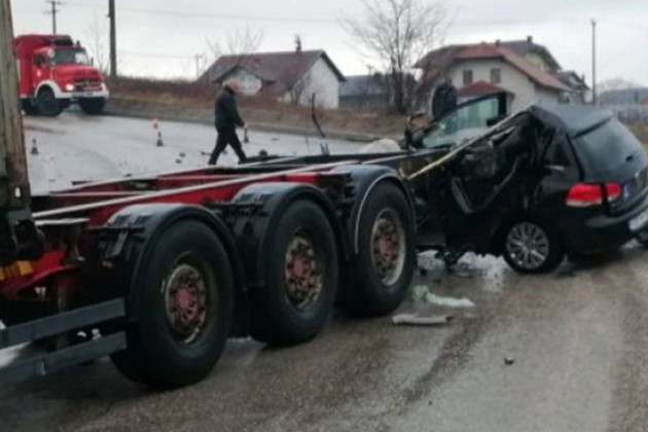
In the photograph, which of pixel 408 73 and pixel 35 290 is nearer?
pixel 35 290

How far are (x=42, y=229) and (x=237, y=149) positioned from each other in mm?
12595

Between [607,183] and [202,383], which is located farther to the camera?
[607,183]

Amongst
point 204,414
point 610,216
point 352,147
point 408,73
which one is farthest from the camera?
point 408,73

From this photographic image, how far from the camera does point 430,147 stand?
438 inches

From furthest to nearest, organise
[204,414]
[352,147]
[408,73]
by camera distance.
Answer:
1. [408,73]
2. [352,147]
3. [204,414]

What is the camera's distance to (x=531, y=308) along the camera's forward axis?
28.1 ft

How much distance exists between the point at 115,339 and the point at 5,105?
1.47 meters

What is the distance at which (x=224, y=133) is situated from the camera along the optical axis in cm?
1871

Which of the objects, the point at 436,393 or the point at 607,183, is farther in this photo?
the point at 607,183

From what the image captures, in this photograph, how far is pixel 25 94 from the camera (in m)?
36.4

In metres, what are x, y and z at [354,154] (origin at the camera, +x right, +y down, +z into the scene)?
(0.31, -0.63, 10.84)

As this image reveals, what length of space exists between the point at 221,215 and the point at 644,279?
4.39 meters

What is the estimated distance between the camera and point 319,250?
25.5 ft

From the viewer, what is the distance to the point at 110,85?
1801 inches

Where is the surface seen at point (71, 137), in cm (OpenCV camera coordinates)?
(-660, -206, 2774)

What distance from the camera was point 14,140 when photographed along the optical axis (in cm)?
522

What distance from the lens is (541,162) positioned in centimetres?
1013

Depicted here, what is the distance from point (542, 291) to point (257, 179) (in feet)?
9.70

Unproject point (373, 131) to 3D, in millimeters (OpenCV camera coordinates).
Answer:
(1415, -2406, 30075)

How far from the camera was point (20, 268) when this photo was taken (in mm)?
5747

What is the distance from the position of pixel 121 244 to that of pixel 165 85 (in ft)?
129

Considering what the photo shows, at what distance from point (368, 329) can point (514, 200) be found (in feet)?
8.83
